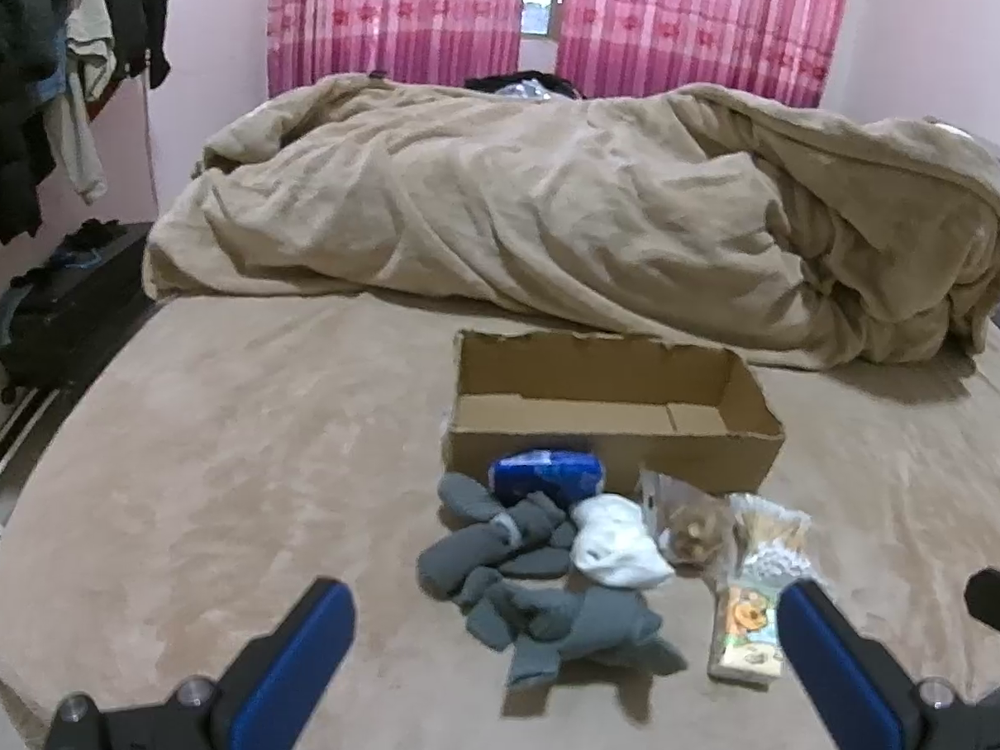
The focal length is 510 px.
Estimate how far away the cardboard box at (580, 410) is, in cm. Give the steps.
Real size ≈ 27.7 cm
Opposite edges: (456, 398), (783, 430)
Apparent size = √((783 - 456)² + (430 - 398)²) = 329 px
Distance = focal length · real size / apparent size = 510 · 27.7 / 329 = 42.9 cm
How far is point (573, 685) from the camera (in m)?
0.282
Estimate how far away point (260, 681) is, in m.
0.070
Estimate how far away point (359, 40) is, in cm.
185.2
